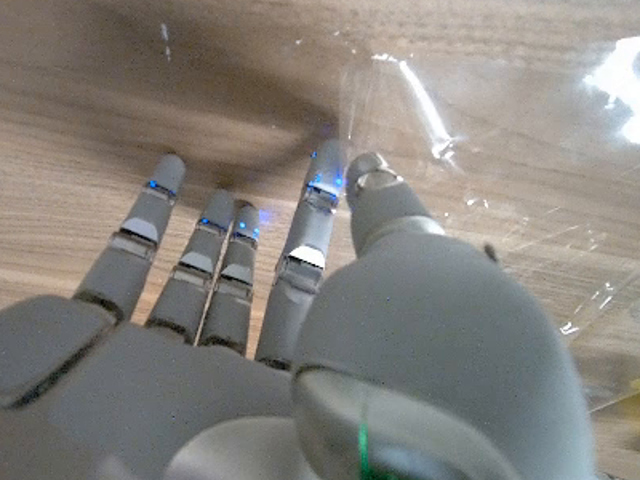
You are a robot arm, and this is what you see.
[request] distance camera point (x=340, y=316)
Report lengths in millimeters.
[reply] 57 mm
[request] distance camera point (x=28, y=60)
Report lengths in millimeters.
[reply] 134 mm
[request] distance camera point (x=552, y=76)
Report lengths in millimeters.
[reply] 153 mm
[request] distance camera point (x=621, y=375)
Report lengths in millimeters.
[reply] 322 mm
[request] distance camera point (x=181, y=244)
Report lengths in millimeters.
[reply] 211 mm
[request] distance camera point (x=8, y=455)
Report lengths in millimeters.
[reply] 42 mm
